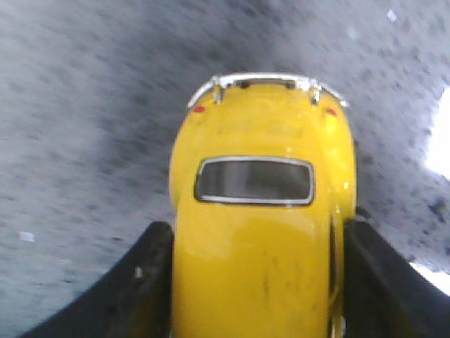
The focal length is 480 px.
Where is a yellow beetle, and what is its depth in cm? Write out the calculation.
Position in the image: (263, 167)
Opposite edges: (176, 237), (342, 236)
Size in the image = √((342 − 176)² + (237 − 236)²) = 166 px
Real size ≈ 3.4 cm
Depth = focal length × real size ÷ size in the image = 480 × 3.4 ÷ 166 = 9.8 cm
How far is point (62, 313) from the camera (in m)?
0.072
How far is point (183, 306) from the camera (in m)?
0.074
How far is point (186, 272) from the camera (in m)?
0.085
